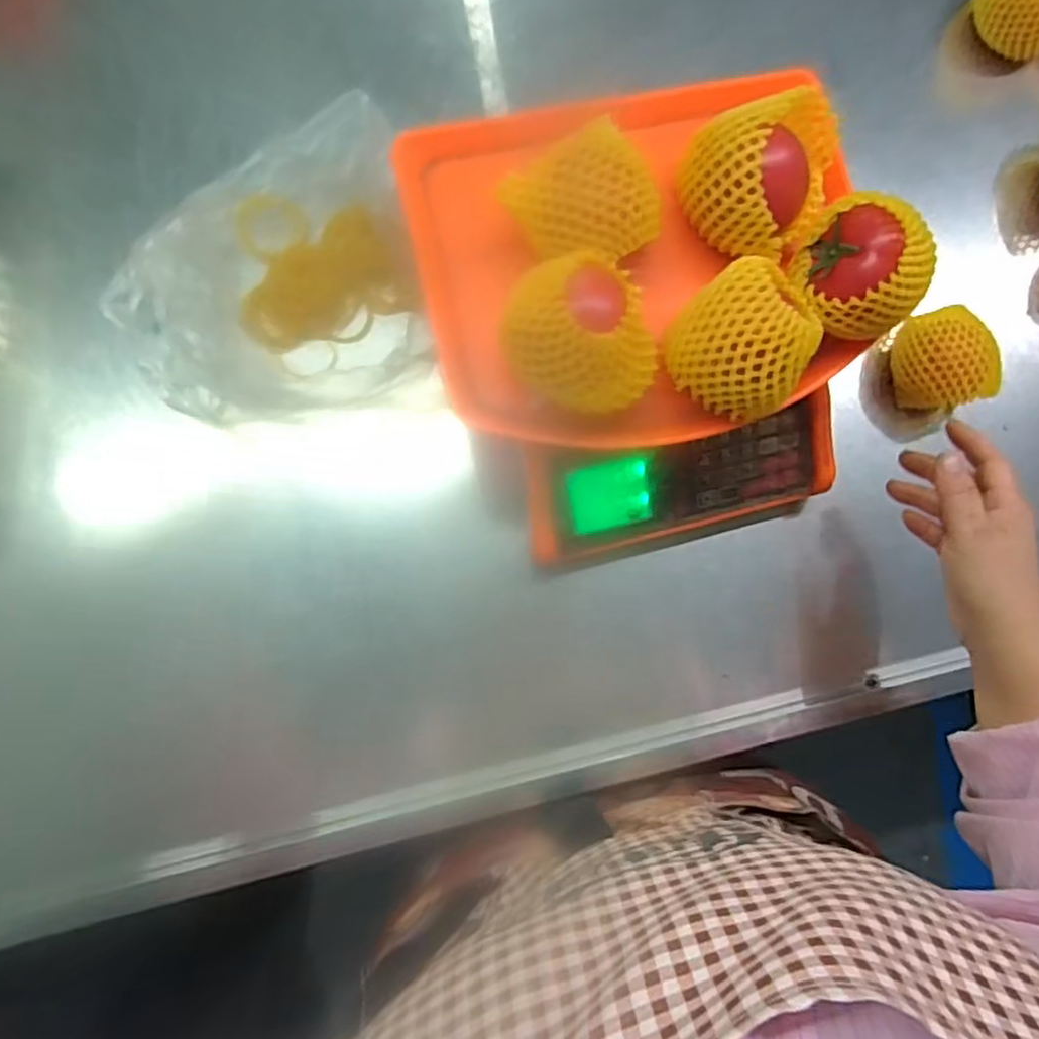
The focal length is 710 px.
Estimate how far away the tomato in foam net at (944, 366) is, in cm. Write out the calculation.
Edge pixels: (887, 361), (1002, 361)
Real span ~ 9.2 cm
Span in the image = 1002 - 887 = 115 px
Distance from the camera = focal length * real span / span in the image = 710 * 9.2 / 115 = 56.8 cm
